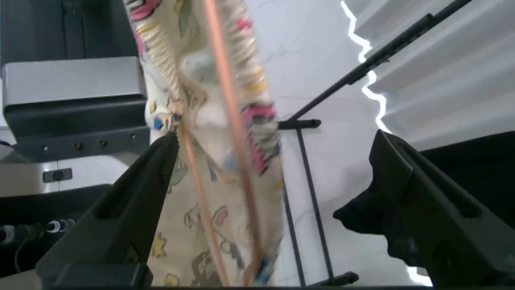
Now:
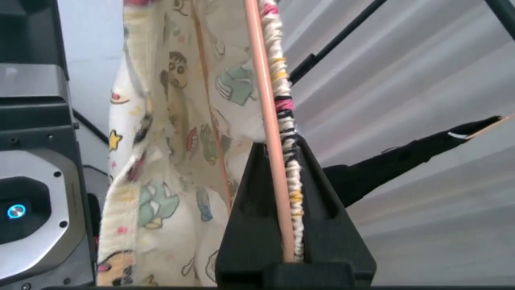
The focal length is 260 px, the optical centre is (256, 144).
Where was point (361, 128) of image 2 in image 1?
[480, 105]
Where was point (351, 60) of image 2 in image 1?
[481, 13]
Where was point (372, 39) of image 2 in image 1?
out of view
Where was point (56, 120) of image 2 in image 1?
[138, 119]
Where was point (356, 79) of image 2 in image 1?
[484, 40]
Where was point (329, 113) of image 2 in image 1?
[435, 83]
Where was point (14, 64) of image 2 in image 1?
[100, 59]
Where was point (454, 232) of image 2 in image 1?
out of view
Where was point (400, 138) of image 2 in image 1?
out of view
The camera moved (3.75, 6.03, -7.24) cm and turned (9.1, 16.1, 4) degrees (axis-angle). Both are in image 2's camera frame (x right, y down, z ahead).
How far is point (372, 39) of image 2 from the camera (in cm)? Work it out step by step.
Same point in image 1: out of view, so can't triangulate
Estimated depth: about 130.2 cm
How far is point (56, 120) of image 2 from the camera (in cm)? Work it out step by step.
Same point in image 1: (138, 119)
Lens distortion: small
Corrected for the turn = (138, 119) rotated by (-9.1, -16.1, -4) degrees = (34, 173)
Parallax in y = 173 - 120 = 53 px
Pixels from centre = 173 - 144 = 29 px
Depth = (focal length * move down - pixels from centre * move ahead) / parallax = (260 * 6.03 - 29 * (-7.24)) / 53 = (1567.8 - (-209.96)) / 53 = 1777.76 / 53 = 33.5 cm
